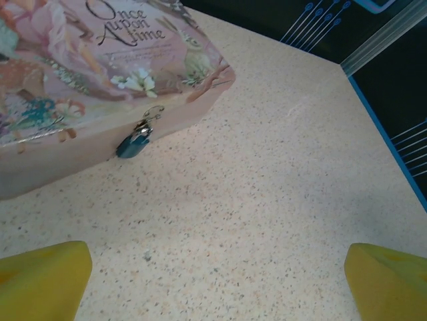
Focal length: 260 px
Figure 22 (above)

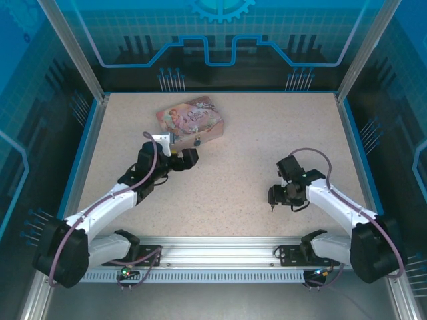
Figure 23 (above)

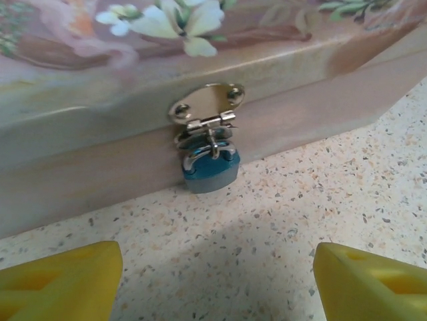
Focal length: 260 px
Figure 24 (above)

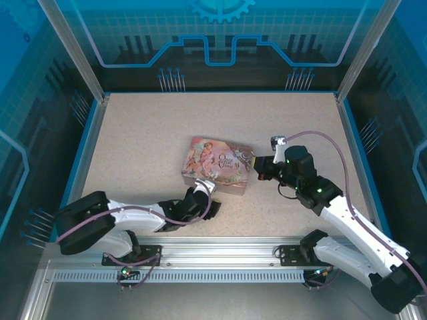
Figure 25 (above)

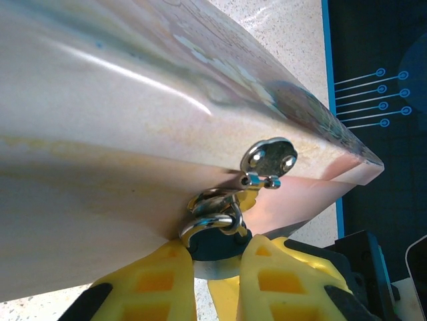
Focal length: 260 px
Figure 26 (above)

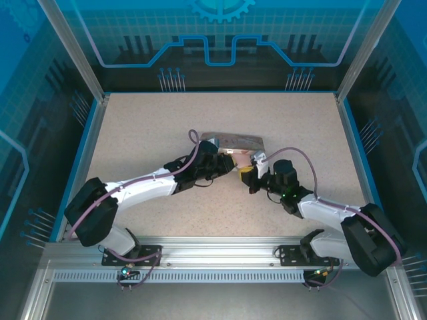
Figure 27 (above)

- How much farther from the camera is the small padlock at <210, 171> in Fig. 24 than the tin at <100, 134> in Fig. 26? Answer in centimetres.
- 6.9 centimetres
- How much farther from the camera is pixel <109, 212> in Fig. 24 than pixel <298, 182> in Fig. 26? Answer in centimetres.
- 3.7 centimetres
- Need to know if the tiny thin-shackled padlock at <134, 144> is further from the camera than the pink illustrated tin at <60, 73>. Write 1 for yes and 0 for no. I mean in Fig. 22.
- 1
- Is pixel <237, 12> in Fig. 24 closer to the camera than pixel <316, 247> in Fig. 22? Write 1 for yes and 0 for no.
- 1
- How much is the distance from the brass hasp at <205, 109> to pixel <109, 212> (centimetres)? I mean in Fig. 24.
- about 9.0 centimetres
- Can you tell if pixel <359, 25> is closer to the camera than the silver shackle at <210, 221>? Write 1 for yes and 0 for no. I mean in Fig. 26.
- 0
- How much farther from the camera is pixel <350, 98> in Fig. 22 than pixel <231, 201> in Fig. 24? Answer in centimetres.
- 53.9 centimetres
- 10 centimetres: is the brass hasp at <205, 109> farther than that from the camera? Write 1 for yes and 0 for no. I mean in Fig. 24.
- 0
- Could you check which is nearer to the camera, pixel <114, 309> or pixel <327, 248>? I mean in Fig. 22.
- pixel <114, 309>
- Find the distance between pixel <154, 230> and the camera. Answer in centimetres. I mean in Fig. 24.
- about 13.4 centimetres
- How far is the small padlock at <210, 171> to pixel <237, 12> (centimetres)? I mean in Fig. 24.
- about 6.2 centimetres
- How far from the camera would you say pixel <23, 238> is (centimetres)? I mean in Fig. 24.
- about 13.0 centimetres
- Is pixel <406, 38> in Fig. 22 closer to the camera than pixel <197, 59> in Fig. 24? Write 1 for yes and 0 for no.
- 0
